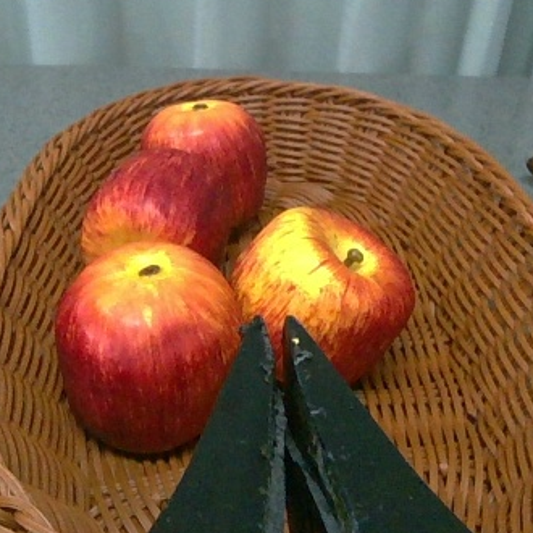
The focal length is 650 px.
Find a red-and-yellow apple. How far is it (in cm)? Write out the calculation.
Location: (147, 318)
Endpoints: (101, 438), (182, 245)
Size in pixels = sqrt((182 - 101)^2 + (438 - 245)^2) = 209 px
True size: about 7.1 cm
Depth = focal length * true size / size in pixels = 650 * 7.1 / 209 = 22.1 cm
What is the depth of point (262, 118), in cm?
40.4
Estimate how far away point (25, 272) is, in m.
0.261
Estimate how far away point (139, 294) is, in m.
0.212
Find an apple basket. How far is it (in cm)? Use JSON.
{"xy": [517, 391], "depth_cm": 23.6}
